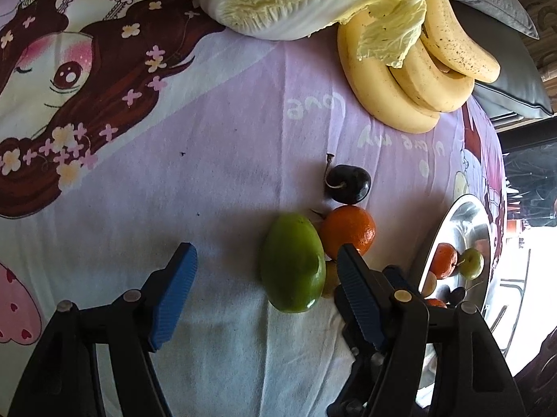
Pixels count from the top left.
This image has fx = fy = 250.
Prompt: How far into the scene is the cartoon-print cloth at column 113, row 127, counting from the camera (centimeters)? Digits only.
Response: 11.5

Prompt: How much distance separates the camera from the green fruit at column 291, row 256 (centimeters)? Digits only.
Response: 12.2

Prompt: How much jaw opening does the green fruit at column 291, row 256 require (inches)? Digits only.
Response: 1.4

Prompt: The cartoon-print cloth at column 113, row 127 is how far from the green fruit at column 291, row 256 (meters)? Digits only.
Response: 0.119

